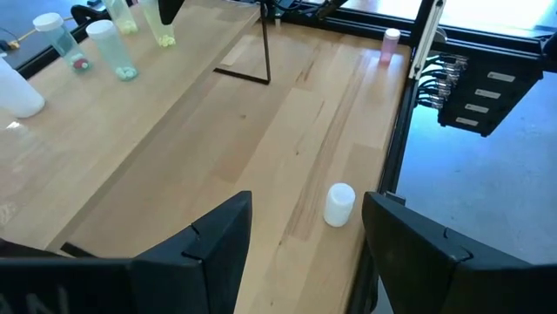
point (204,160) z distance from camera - 43.8 cm
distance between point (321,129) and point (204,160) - 19.6 cm
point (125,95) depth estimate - 31.5 cm
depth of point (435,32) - 54.9 cm
